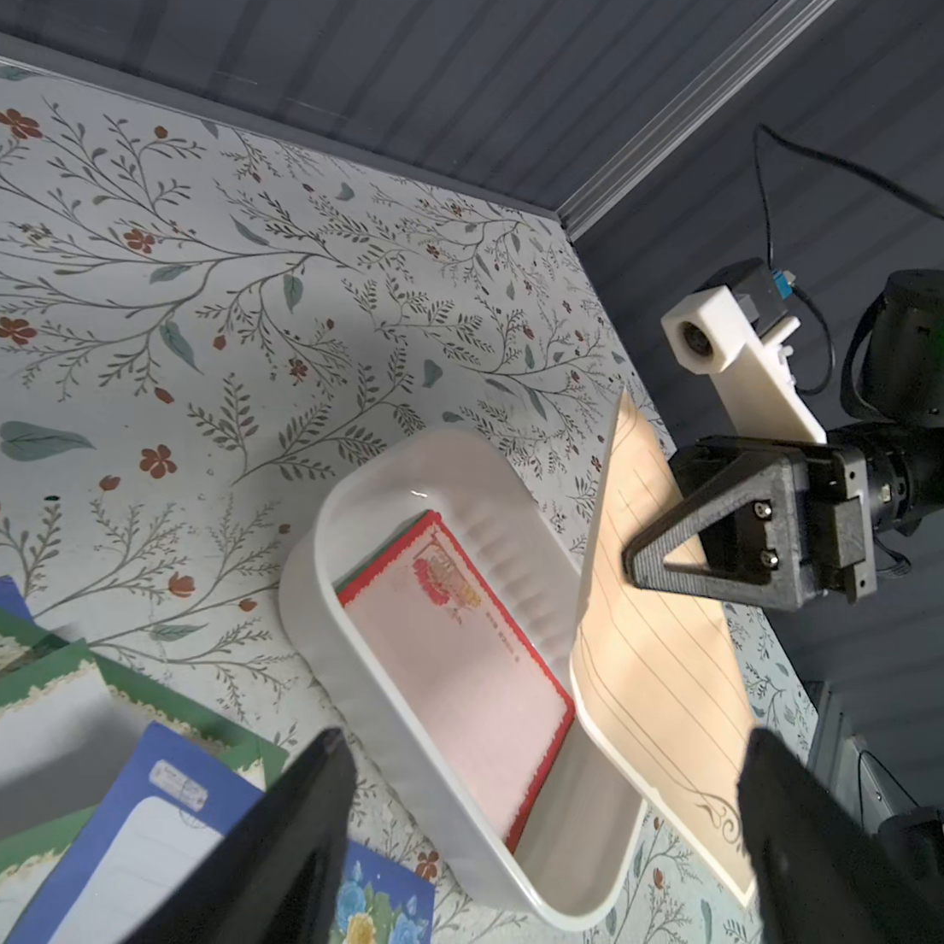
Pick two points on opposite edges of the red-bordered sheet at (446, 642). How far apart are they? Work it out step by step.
Physical size: about 16.8 cm
Opposite edges: (383, 554), (543, 779)
Size in the image = sqrt((543 - 383)^2 + (779 - 554)^2) = 276 px
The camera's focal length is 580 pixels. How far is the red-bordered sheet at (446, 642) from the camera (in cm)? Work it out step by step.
Distance from the camera = focal length * physical size / size in the image = 580 * 16.8 / 276 = 35.3 cm
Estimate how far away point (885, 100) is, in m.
0.667
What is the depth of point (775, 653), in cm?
70.5
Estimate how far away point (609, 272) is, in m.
0.876
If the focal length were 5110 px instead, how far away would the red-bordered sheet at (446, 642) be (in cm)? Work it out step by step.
Distance from the camera = focal length * physical size / size in the image = 5110 * 16.8 / 276 = 311.0 cm
